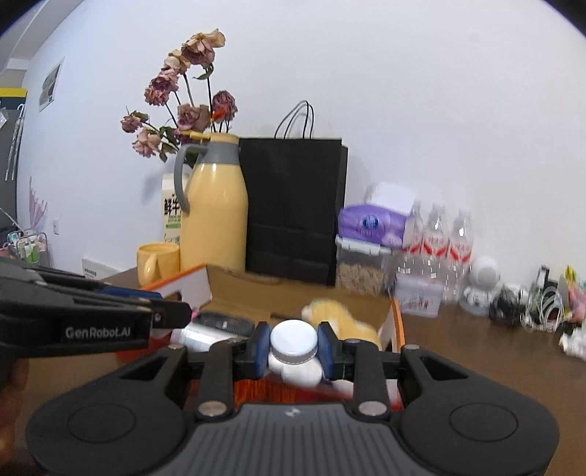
### So how far away from us is the spot at x=347, y=277 in this picture?
~21.4 inches

### So how far away from us is the spot at x=238, y=322 in this picture?
~14.5 inches

### So how far away from us is the spot at x=191, y=245 in this picture?
~19.5 inches

### So how far away from us is the spot at x=292, y=74 in this picture?
~23.3 inches

### So how far away from us is the spot at x=100, y=168 in this picture?
~35.6 inches

### So how far away from us is the spot at x=475, y=350 in this picture?
~14.7 inches

### How far is the spot at x=329, y=153 from where the picture was taken?
~20.0 inches

